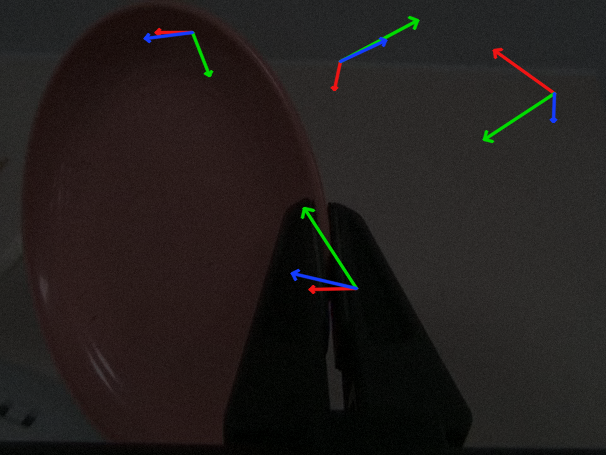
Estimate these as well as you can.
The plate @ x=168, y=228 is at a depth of 16.8 cm.
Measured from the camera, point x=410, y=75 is 67.4 cm away.
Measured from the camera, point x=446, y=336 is 36.9 cm away.
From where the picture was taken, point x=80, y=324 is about 19.1 cm away.
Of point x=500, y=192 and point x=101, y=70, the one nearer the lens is point x=101, y=70.
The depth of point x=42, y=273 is 19.2 cm.
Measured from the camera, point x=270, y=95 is 12.3 cm away.
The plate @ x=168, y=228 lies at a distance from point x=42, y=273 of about 7.7 cm.
